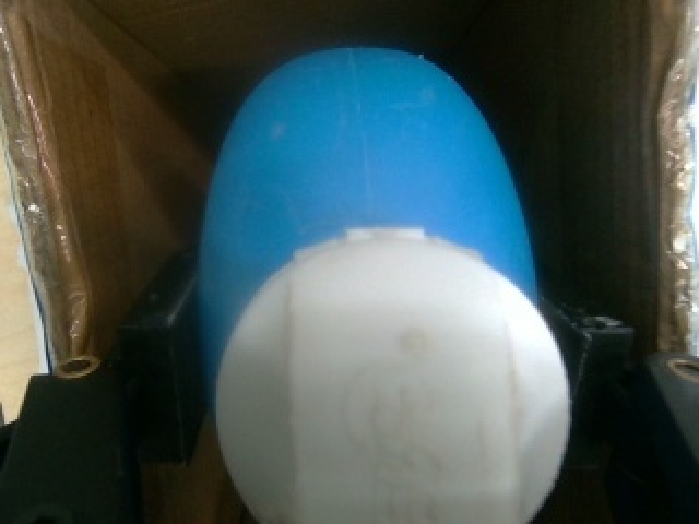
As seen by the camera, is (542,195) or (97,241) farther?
(542,195)

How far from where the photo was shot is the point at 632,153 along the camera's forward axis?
0.08 meters

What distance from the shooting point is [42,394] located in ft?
0.20

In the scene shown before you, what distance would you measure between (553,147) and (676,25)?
3.0 centimetres

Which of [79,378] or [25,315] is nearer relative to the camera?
[79,378]

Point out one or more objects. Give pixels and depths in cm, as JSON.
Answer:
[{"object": "open cardboard box", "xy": [62, 208], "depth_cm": 7.4}, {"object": "white cap", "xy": [387, 361], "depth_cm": 5.7}]

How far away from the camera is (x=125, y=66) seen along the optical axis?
10.2 centimetres

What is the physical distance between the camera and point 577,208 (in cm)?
9.3

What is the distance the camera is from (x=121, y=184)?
9.6cm

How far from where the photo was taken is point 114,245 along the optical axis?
0.08 metres

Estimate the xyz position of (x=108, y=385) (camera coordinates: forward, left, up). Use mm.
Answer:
(63, 34, -17)

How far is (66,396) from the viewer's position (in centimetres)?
6.1

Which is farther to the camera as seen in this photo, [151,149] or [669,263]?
[151,149]

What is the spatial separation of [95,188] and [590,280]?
8.9cm

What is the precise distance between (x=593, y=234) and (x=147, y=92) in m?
0.10

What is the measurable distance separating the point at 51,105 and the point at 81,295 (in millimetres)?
32

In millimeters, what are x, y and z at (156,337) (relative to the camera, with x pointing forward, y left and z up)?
(67, 28, -11)

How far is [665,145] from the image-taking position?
0.231 ft
